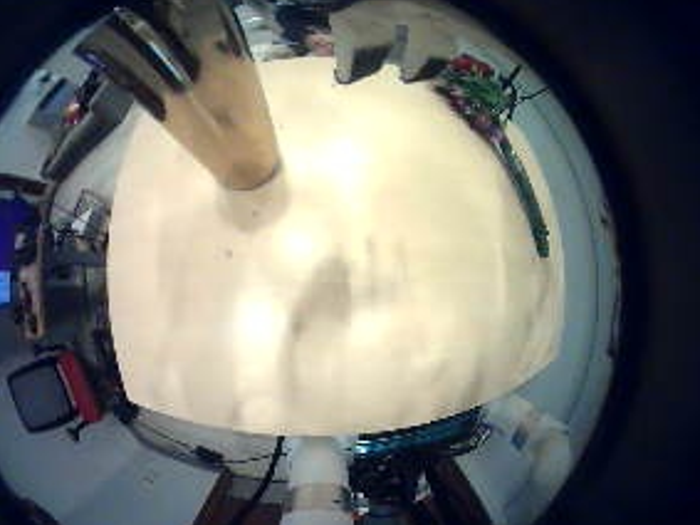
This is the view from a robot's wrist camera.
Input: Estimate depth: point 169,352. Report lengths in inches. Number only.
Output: 7.0
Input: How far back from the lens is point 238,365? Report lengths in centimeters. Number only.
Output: 20.6
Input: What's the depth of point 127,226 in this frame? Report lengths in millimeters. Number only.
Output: 181
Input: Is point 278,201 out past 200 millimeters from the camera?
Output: Yes
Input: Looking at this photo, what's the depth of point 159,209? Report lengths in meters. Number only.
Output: 0.203
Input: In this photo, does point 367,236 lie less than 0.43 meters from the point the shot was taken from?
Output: Yes
